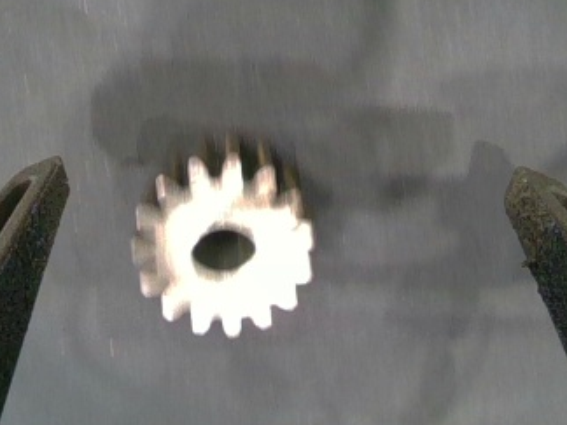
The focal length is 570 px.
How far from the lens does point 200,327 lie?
13.7 centimetres

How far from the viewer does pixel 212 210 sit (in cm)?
12.7

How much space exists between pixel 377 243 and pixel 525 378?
0.070m

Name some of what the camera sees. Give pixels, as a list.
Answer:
- loose gear (224,238)

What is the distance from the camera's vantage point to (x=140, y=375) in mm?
170

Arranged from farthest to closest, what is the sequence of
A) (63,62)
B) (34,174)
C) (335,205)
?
(335,205)
(63,62)
(34,174)

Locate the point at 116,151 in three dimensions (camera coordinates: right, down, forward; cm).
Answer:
(-4.3, -1.6, 14.3)

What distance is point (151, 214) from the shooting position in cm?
12.6

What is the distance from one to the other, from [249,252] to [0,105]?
2.82 inches

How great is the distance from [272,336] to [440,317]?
0.164 ft

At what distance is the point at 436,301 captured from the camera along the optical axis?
0.170m

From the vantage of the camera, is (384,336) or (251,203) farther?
(384,336)

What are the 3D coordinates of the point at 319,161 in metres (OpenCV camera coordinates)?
(0.009, -0.013, 0.149)

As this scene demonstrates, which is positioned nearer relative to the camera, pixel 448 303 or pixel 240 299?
pixel 240 299

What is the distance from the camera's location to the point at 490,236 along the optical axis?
6.43 inches

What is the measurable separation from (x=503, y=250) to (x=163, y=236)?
9.7 centimetres

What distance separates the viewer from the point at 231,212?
12.8 centimetres

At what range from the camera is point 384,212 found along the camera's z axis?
157 millimetres
